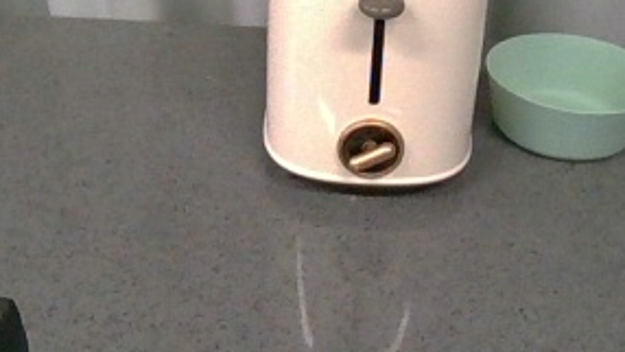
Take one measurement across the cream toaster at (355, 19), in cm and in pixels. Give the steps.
Physical size ≈ 12.3 cm
Edge pixels: (270, 15), (484, 26)
Apparent size = sqrt((484 - 270)^2 + (26 - 15)^2) = 214 px
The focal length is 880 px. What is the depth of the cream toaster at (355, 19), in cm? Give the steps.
Depth = focal length * physical size / apparent size = 880 * 12.3 / 214 = 50.6 cm
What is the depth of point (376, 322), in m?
0.46
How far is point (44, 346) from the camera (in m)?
0.44
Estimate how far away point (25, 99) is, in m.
0.67
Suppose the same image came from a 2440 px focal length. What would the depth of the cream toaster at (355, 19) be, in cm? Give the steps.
Depth = focal length * physical size / apparent size = 2440 * 12.3 / 214 = 140.2 cm
